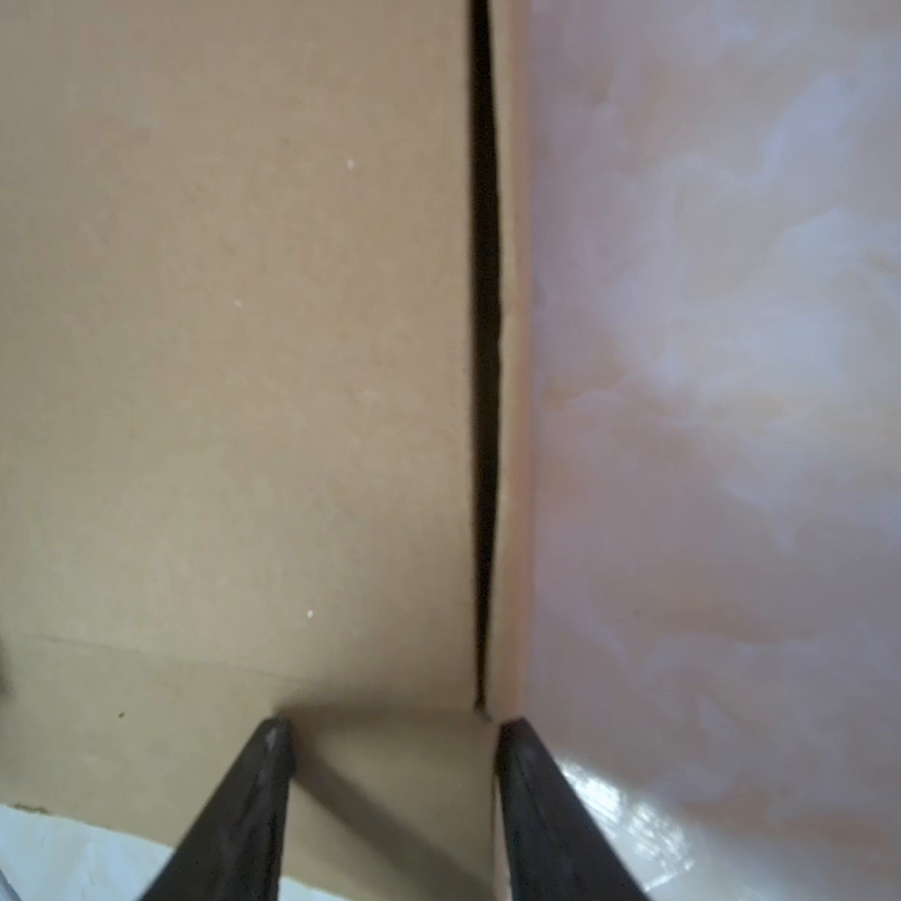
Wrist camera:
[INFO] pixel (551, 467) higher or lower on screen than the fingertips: higher
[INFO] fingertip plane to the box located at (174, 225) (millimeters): 35
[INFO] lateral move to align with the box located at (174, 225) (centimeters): left 3.6
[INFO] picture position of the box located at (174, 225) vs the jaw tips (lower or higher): higher
